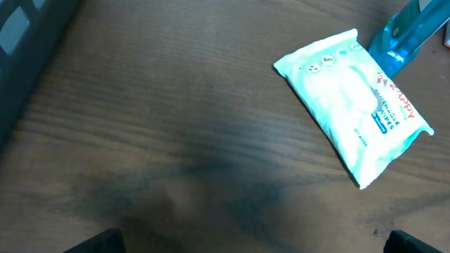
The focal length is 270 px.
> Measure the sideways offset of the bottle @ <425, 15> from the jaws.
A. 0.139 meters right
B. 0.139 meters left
A. 0.139 meters right
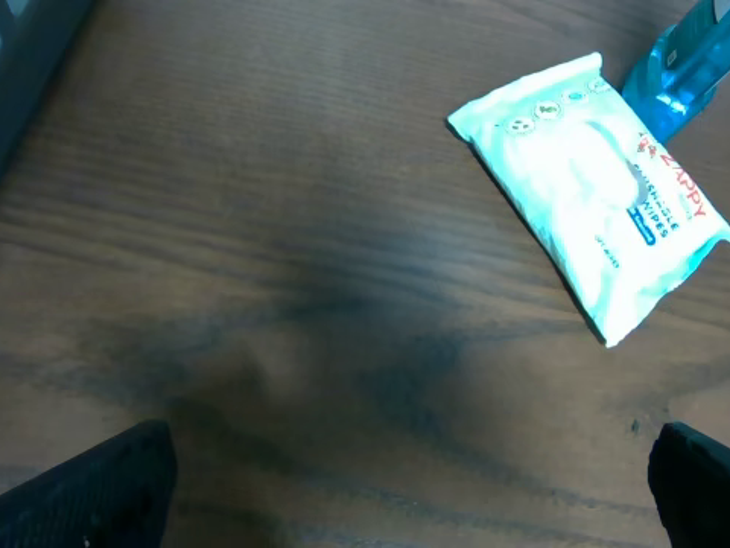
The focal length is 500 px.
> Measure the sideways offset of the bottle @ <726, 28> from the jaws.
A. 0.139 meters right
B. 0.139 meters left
A. 0.139 meters right
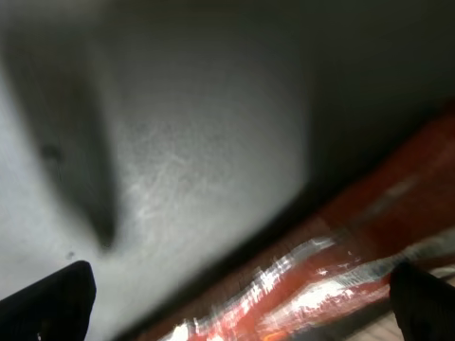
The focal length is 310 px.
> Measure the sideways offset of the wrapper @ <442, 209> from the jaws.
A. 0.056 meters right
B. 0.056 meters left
A. 0.056 meters right
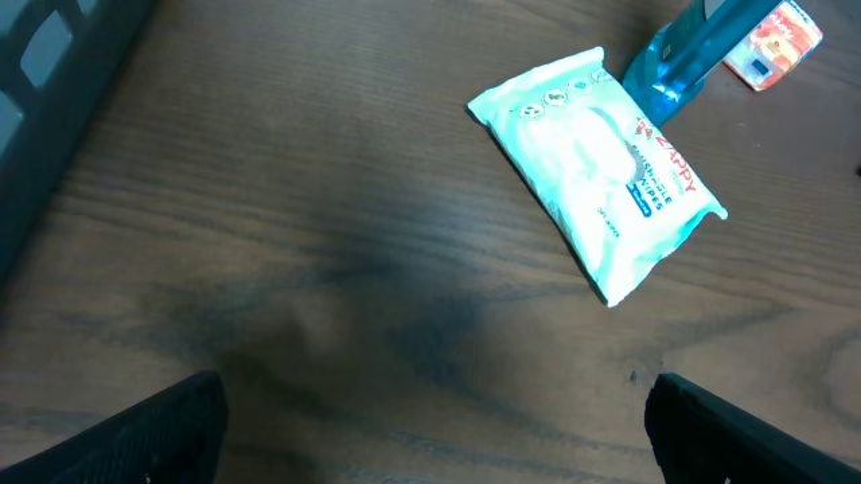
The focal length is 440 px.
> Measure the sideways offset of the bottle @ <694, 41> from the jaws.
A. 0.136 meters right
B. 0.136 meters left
A. 0.136 meters right
